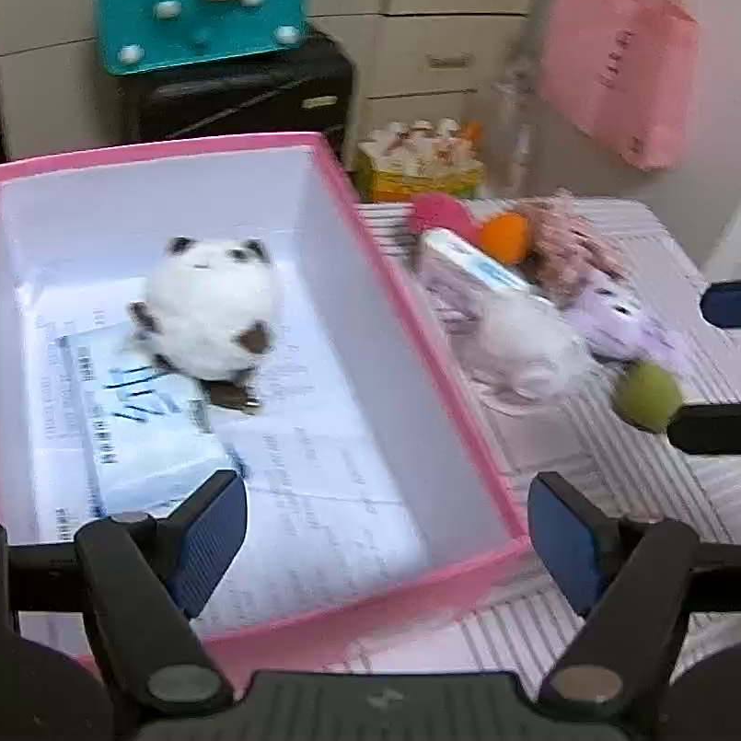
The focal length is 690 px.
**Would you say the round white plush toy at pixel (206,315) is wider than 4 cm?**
yes

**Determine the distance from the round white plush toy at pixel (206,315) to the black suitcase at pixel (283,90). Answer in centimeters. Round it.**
69

